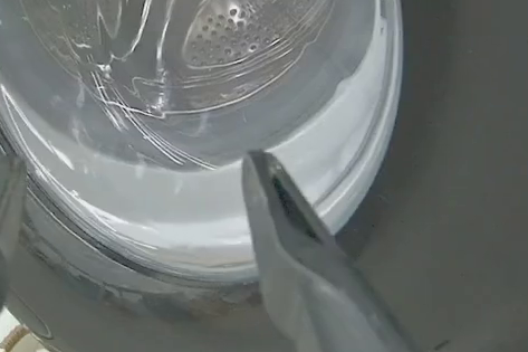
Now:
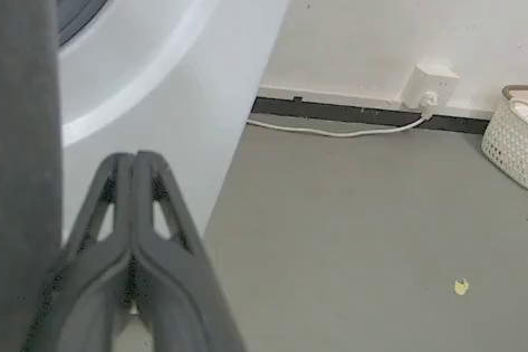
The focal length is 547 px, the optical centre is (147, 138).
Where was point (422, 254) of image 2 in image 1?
out of view
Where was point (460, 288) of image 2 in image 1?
out of view
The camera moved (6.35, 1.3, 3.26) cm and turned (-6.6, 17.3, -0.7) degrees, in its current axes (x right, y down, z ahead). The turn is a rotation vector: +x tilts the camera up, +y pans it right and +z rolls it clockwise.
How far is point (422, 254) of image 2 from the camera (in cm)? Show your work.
Same point in image 1: out of view, so can't triangulate
Estimated depth ≈ 91.8 cm
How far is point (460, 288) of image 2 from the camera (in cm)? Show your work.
Same point in image 1: out of view, so can't triangulate
Estimated depth ≈ 86.7 cm
